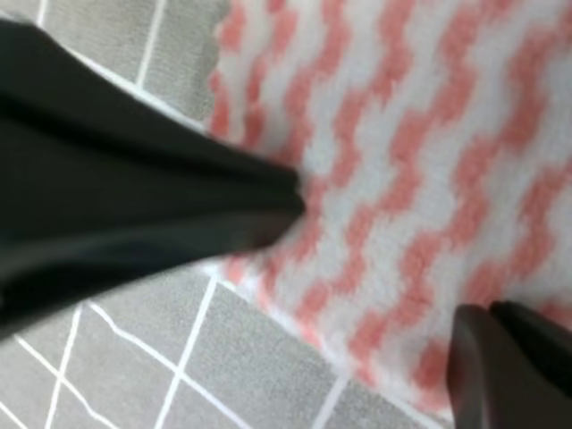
In this image, the depth of the point at (122, 21) is roughly 18.0 cm.
The distance between the lens and the point at (16, 349) is 24.0 cm.
The distance between the lens and the point at (240, 130) is 16.9 cm.
The point at (189, 305) appears at a camera distance of 18.4 cm.
